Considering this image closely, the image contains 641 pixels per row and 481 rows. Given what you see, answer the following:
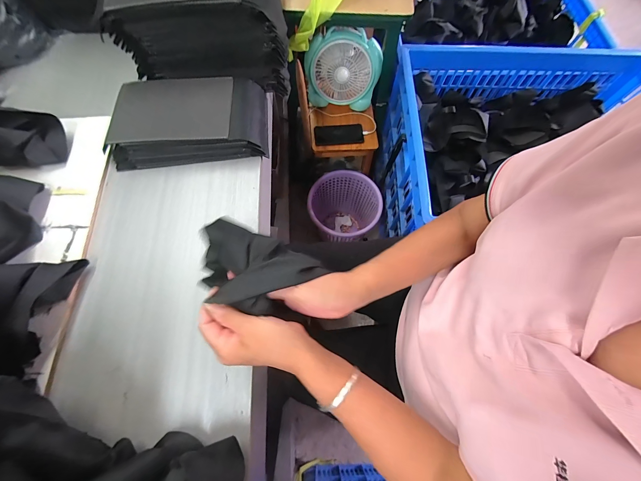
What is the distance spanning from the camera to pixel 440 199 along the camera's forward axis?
79.8cm

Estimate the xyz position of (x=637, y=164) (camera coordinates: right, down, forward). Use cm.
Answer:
(20.9, -5.0, 17.9)

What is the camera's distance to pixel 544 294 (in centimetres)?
21.9

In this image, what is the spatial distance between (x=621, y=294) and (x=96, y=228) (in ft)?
2.105

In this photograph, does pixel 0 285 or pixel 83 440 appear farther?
pixel 0 285

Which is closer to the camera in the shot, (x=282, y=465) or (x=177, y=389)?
(x=177, y=389)

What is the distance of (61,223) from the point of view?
0.467 meters

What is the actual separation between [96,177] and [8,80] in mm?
362

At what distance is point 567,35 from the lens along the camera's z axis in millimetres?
1122

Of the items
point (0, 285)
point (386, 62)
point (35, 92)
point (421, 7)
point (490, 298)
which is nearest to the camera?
point (490, 298)

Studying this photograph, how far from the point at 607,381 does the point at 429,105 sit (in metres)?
0.822

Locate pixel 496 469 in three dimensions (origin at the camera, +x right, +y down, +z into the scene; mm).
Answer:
(146, 189, 225)

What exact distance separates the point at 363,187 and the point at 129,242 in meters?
0.809

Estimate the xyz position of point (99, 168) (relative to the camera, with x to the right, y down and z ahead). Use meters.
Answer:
(-0.412, -0.134, 0.506)

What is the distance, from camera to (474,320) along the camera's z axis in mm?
292

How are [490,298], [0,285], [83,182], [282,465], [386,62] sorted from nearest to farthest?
[490,298] < [0,285] < [83,182] < [282,465] < [386,62]

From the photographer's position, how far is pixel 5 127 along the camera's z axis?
1.507 feet

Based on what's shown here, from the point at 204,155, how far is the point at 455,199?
0.657 m

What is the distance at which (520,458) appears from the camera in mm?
208

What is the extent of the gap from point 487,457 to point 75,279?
0.570 m

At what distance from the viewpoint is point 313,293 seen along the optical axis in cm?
30.9

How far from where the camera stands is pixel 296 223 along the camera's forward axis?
1.222 m

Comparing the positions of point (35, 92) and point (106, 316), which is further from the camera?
point (35, 92)
